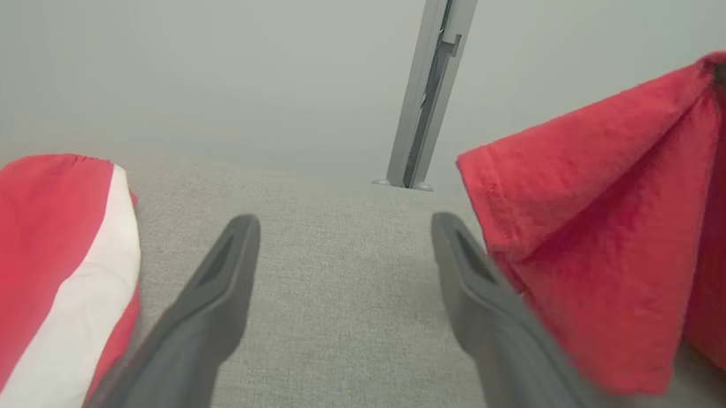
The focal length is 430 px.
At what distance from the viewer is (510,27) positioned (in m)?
0.66

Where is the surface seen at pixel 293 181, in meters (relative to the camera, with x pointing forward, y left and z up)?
(0.445, 0.072, 0.023)

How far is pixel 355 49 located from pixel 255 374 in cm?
55.0

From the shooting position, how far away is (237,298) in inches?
3.23

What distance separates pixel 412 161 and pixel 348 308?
1.746ft

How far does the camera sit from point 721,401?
25.9cm

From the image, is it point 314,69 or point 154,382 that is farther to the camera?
point 314,69

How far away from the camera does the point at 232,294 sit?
80 mm

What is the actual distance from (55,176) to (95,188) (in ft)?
0.11

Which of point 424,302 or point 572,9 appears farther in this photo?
point 572,9

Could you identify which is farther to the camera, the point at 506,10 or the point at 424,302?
the point at 506,10

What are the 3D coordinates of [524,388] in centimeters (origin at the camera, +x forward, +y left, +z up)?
(6.5, -2.4, -2.7)

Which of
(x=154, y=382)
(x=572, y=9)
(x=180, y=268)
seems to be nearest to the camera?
(x=154, y=382)

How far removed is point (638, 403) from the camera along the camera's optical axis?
0.824 feet

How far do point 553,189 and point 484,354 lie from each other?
16.9 centimetres

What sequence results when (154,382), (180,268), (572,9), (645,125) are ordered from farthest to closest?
1. (572,9)
2. (180,268)
3. (645,125)
4. (154,382)

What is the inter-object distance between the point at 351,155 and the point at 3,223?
1.800 ft

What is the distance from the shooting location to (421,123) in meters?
0.75

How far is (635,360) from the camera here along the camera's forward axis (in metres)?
0.22

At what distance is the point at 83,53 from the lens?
2.170ft

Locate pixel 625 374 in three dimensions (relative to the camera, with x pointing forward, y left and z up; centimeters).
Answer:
(22.3, -13.4, -8.7)

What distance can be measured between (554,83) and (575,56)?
4.9cm

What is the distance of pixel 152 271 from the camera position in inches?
11.07
